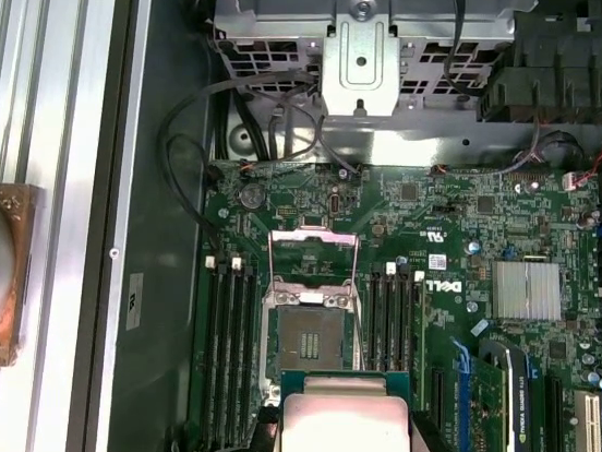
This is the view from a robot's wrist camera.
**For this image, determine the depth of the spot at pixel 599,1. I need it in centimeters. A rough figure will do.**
27 cm

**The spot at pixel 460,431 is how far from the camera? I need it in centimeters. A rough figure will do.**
32 cm

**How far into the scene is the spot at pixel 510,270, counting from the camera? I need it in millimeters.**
322 mm

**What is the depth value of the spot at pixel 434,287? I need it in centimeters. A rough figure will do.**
33 cm

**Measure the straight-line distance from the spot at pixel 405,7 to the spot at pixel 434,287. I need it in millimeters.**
198 mm

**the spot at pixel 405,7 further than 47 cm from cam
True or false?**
false

